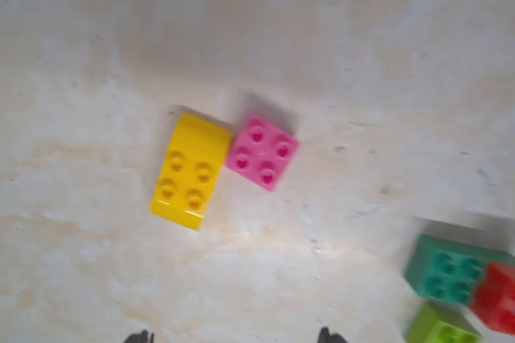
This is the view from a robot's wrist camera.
(1) Making a two-panel strip of the small lime brick near (443,339) and the pink brick near (263,151) arranged as they are in the photo, which panel goes on the left, the pink brick near (263,151) or the small lime brick near (443,339)?
Solution: the pink brick
(2) Tap the small lime brick near (443,339) on its right side, camera view. Does the small lime brick near (443,339) end up closer or farther, relative to the yellow brick near (198,151)?
Solution: closer
